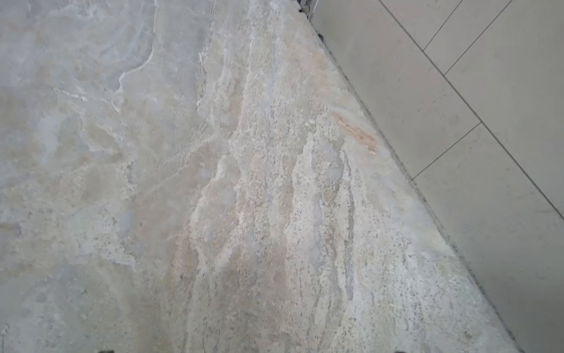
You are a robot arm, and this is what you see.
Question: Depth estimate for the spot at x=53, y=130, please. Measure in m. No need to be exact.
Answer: 0.19

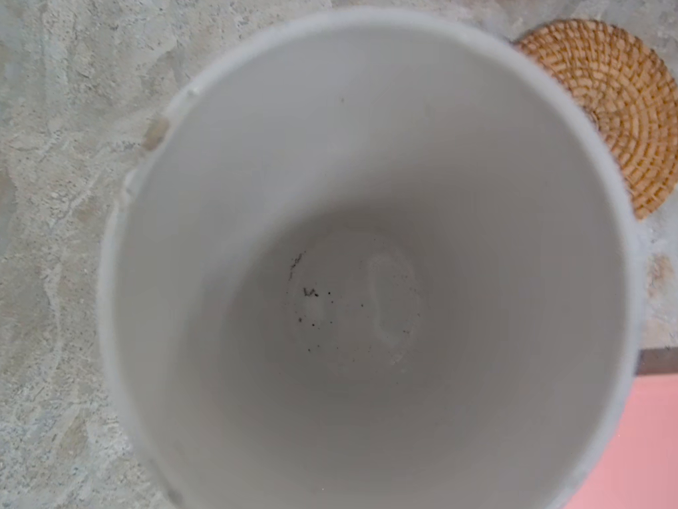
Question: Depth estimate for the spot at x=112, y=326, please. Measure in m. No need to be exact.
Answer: 0.06

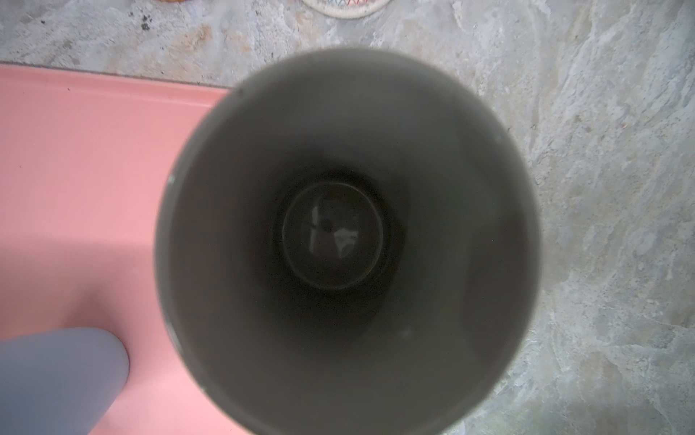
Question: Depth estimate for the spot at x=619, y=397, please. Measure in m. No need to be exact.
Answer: 0.22

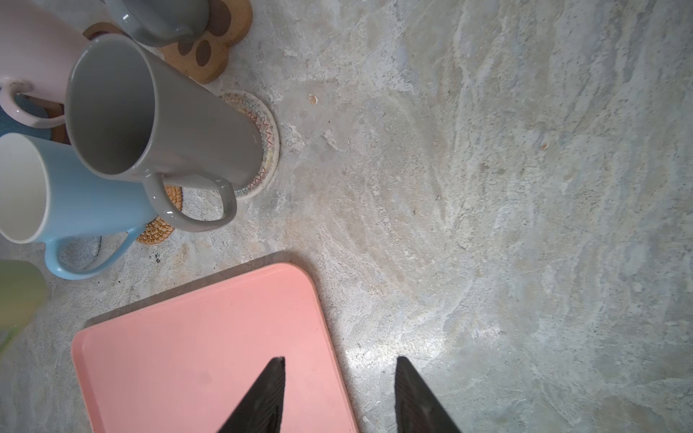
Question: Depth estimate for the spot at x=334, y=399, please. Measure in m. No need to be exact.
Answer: 0.25

